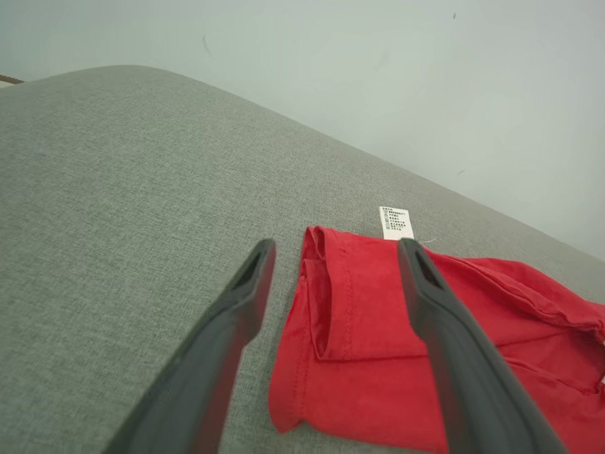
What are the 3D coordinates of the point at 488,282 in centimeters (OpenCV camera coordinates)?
(15.1, 4.5, 23.1)

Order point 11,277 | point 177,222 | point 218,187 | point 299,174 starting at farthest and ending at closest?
point 299,174
point 218,187
point 177,222
point 11,277

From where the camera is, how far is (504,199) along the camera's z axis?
63.1 centimetres

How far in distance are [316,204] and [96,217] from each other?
0.155m

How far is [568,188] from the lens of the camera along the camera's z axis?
59.7 centimetres

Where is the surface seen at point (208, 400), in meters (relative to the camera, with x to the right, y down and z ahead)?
(-0.019, 0.036, 0.062)

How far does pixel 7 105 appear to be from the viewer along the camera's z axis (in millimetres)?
252

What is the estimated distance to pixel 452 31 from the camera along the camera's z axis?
1.604 ft

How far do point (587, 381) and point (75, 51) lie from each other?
2.846ft

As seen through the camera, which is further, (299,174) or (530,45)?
(530,45)

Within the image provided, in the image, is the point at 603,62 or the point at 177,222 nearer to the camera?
the point at 177,222

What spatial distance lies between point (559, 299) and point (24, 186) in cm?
40.8

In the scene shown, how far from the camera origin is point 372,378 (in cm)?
15.8

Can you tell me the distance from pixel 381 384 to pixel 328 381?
0.031 metres

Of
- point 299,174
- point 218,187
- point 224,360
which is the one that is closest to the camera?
point 224,360

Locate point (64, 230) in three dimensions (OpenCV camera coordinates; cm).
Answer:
(-13.1, 0.2, 17.5)

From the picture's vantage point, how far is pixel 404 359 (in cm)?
17.3

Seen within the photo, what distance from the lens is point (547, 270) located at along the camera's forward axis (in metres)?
0.344

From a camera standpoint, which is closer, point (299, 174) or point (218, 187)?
point (218, 187)

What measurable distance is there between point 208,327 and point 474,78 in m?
0.627

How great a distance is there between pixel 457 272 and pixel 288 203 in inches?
5.98

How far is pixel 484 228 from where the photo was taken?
1.198 ft

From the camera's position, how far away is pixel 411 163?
619 millimetres
